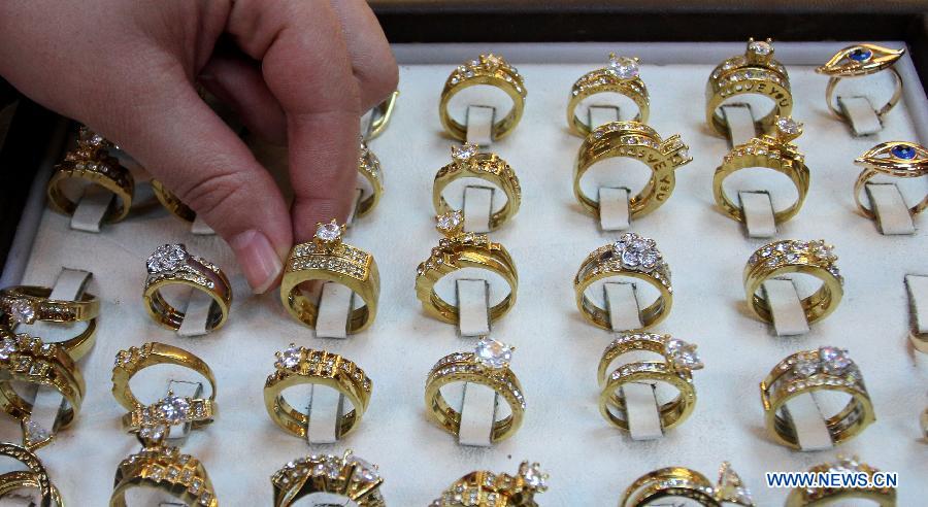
the diamond ring at (812, 381) depth estimate: 29.8 centimetres
depth at the gold ring at (633, 149): 33.8 centimetres
depth reading for the spot at (486, 132): 36.5 centimetres
distance between the spot at (681, 272) and the gold ring at (633, 149): 2.9 centimetres
the spot at (762, 327) ↔ the diamond ring at (812, 381) distance: 2.9 centimetres
